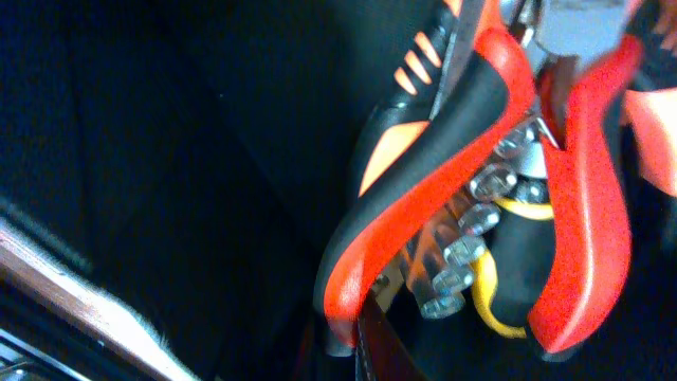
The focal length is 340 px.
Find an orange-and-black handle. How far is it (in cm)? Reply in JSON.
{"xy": [490, 101], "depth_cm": 6.0}
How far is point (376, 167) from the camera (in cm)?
9.7
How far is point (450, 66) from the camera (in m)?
0.079
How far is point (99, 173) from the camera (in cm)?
7.2
